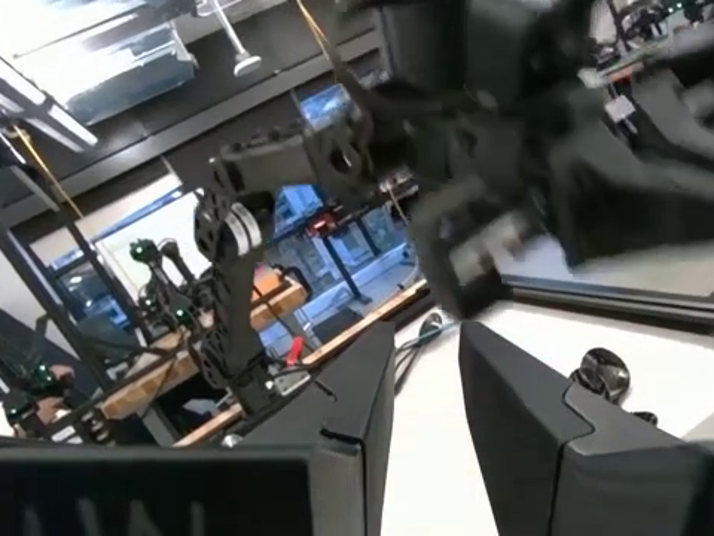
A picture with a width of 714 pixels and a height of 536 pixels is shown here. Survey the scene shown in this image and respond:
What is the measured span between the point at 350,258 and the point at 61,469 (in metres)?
4.547

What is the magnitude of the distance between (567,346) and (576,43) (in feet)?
1.167

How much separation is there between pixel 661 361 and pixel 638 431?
15.52 inches

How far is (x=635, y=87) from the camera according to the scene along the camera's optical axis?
188mm

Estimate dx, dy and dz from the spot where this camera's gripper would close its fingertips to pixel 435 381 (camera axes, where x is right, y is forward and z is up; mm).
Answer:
(74, 457, -116)

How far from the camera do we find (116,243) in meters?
4.139

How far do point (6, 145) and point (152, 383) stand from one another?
9.350 ft

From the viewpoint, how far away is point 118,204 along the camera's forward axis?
416.4 cm

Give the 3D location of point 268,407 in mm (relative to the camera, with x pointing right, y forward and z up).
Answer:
(-133, 748, -212)

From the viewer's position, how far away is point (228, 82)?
4.286 meters

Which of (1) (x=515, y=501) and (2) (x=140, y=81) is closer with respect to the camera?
(1) (x=515, y=501)

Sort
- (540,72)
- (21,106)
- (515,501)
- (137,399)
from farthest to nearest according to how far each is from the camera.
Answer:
(21,106)
(137,399)
(540,72)
(515,501)

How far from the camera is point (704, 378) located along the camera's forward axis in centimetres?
33.7

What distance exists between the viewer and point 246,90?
4.317 m

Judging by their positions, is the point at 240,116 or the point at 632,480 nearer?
the point at 632,480

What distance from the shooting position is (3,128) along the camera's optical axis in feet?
11.349

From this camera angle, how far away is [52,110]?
129.45 inches

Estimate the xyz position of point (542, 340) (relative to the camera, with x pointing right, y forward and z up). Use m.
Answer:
(0.204, 0.518, -0.079)

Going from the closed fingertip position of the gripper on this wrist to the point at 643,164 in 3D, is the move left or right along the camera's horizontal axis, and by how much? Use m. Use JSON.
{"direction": "right", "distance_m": 0.087}

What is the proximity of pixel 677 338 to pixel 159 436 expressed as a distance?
1814 millimetres

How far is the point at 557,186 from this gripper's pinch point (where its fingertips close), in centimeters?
11.1

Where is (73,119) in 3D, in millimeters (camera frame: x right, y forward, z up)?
(-1946, 3475, 1021)

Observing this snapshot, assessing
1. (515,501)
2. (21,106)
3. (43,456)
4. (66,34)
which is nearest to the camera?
(43,456)

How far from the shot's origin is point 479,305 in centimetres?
20.0

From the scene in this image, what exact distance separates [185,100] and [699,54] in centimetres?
451.3

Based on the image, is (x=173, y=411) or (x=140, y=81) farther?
(x=140, y=81)

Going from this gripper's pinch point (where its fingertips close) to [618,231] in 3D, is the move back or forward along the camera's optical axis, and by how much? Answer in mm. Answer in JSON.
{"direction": "forward", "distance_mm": 74}
